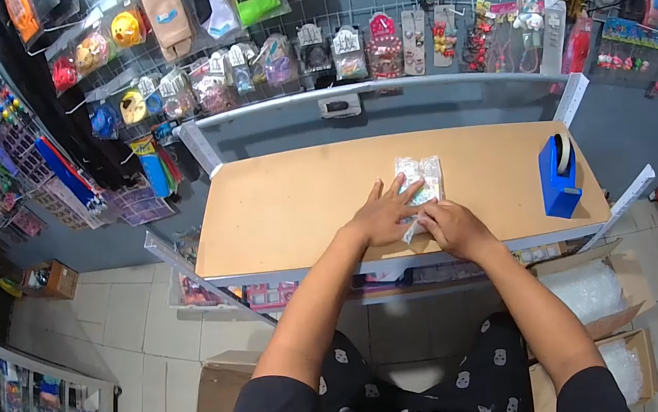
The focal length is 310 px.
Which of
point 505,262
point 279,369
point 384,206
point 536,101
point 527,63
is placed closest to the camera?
point 279,369

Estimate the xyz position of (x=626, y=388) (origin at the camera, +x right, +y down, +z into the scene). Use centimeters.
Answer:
(76.9, 48.3, 43.0)

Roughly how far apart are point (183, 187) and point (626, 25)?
59.54 inches

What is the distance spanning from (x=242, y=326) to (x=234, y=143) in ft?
2.716

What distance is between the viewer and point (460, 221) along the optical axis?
45.6 centimetres

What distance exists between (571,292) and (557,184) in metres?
0.333

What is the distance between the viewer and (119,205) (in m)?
1.086

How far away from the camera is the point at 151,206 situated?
3.768 feet

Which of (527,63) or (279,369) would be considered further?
(527,63)

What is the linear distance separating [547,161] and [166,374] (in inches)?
68.07

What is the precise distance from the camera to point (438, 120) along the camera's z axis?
832mm

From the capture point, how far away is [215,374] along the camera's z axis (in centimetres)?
78.8

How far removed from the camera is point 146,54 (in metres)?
0.640

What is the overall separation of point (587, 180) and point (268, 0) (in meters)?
0.742

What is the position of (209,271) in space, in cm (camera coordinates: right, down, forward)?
(-24.6, 12.9, 59.7)

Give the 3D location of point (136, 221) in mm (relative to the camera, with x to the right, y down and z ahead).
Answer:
(-841, 58, 1177)

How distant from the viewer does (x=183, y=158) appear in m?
0.877

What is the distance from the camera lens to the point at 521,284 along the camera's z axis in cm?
38.9

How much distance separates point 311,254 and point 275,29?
494mm

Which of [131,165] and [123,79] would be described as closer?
[123,79]

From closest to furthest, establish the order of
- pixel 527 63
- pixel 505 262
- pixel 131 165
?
pixel 505 262 → pixel 527 63 → pixel 131 165

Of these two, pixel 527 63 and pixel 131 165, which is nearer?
pixel 527 63

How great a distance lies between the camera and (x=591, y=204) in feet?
1.569
